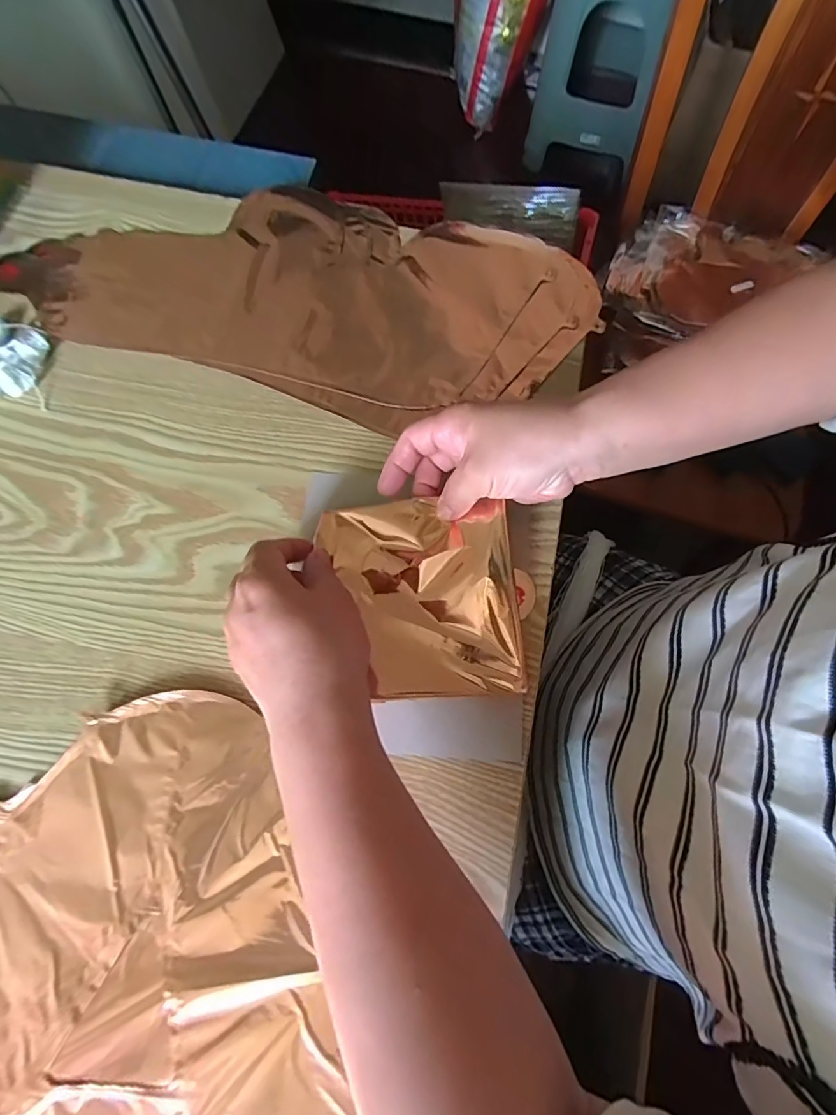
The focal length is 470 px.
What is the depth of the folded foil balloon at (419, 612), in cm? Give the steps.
Edge pixels: (315, 543), (509, 543)
Physical span ≈ 12.6 cm
Span in pixels = 509 - 315 = 194 px
Depth = focal length · physical span / span in pixels = 470 · 12.6 / 194 = 30.5 cm
